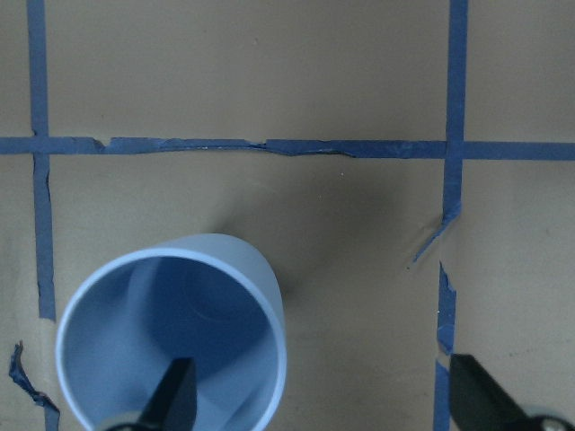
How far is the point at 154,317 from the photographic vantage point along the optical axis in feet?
0.698

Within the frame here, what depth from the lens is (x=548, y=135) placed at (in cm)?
22.8

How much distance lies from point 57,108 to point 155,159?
2.45 inches

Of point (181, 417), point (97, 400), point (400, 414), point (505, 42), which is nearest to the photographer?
point (181, 417)

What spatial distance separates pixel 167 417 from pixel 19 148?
19.8 centimetres

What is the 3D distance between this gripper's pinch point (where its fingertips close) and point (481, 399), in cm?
5.9

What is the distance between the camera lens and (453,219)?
23.4 centimetres

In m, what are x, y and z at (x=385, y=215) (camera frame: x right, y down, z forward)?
(0.052, 0.001, 0.235)

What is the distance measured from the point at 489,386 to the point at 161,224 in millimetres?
183

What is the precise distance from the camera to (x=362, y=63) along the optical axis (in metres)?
0.227

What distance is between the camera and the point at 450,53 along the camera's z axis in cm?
22.5

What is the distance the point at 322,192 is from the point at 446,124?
3.06 inches

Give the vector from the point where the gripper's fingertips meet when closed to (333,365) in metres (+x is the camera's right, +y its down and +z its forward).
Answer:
(0.013, 0.030, 0.085)

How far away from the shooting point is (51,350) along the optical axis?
248 millimetres

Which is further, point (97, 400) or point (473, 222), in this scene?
point (473, 222)

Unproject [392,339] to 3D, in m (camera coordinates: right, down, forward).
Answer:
(0.058, 0.074, 0.242)

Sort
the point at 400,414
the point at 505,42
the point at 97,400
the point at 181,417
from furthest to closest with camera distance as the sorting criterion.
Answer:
the point at 400,414 > the point at 505,42 > the point at 97,400 > the point at 181,417

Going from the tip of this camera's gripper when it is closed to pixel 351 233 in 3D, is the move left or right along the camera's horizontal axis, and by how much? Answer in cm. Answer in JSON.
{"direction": "right", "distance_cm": 2.3}

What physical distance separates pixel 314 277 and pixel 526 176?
0.131 m

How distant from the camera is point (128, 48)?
230 mm

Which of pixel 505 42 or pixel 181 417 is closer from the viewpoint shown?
pixel 181 417

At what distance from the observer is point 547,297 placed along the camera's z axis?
23.7 centimetres

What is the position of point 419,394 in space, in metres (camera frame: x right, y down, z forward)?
(0.074, 0.107, 0.244)

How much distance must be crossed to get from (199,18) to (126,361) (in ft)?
0.586

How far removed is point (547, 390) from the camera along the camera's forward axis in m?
0.242

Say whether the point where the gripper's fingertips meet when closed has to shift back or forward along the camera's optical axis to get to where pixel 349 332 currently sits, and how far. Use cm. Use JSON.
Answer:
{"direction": "forward", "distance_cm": 8.2}

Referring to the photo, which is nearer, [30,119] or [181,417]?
[181,417]
